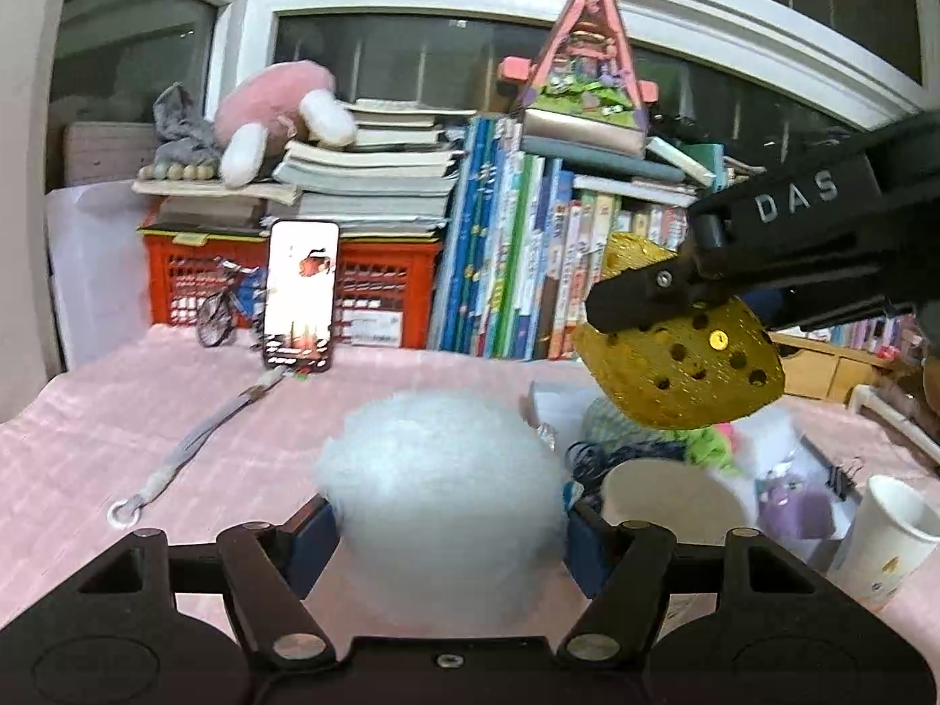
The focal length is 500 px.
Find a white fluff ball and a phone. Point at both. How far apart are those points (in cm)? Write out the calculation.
White fluff ball: at (443, 491), depth ≈ 12.6 cm
Phone: at (297, 319), depth ≈ 51.9 cm
Offset across the image ≈ 18.6 cm
Depth offset = 51.9 - 12.6 = 39.3 cm
Straight-line distance = sqrt(offset across the image^2 + depth offset^2) = sqrt(18.6^2 + 39.3^2) = 43.5 cm
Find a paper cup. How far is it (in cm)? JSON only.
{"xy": [861, 573], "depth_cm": 22.0}
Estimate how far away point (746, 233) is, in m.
0.094
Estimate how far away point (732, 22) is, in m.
0.556
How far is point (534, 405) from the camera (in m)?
0.456
